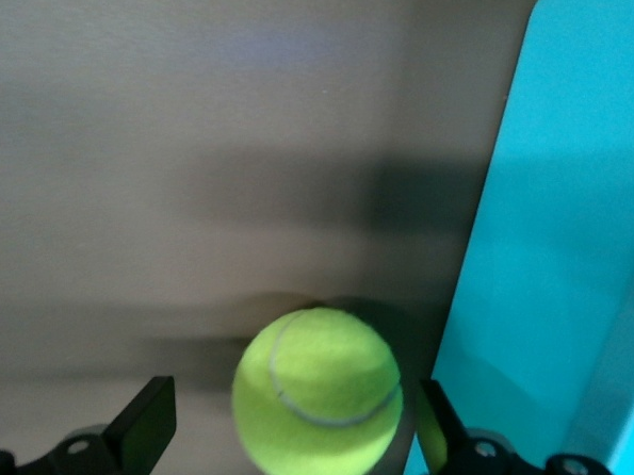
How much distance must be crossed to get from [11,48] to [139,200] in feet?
0.207

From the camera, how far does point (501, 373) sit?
0.152 m

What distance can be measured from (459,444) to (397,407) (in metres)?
0.046

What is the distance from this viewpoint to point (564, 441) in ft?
0.392

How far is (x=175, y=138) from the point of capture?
156mm

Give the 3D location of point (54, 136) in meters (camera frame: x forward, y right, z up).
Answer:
(0.149, -0.094, 0.036)

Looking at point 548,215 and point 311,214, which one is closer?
point 548,215

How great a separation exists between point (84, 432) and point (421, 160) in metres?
0.191

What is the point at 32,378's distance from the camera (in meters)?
0.177

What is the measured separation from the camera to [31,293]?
0.166 m

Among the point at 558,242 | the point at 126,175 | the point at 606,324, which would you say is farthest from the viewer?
the point at 126,175

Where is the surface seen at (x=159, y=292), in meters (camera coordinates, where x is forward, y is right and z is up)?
(0.174, -0.066, -0.023)

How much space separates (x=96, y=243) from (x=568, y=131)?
177mm

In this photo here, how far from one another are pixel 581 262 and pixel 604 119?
0.142 ft

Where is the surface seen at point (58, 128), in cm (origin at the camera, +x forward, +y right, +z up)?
(14.9, -9.3, 3.9)

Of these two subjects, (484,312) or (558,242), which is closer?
(558,242)

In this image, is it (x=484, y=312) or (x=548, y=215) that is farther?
(x=484, y=312)

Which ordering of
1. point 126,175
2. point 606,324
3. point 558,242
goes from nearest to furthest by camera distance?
point 606,324
point 558,242
point 126,175

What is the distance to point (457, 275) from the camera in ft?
0.644

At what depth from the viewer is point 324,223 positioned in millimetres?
177

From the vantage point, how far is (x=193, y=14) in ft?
0.474

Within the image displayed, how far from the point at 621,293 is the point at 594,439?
0.133ft

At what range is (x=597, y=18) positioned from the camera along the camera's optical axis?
0.423 feet
